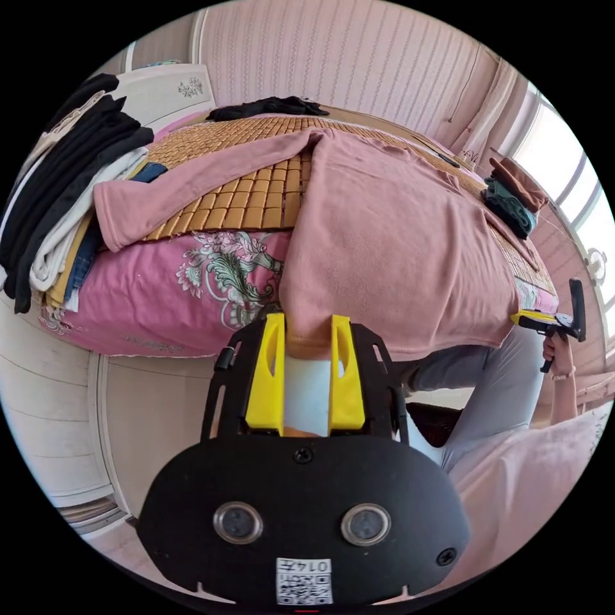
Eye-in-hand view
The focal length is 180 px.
The camera is separated from point (186, 317) by 7.8 in.
The distance of point (211, 334) from point (190, 375) is about 23.5 in.
The camera sees point (470, 353) at a depth of 16.0 in.
Ranking point (355, 411) and point (159, 377) by depth, the farther comes out as point (159, 377).
From where the picture was taken, point (211, 334) is about 9.0 in away.
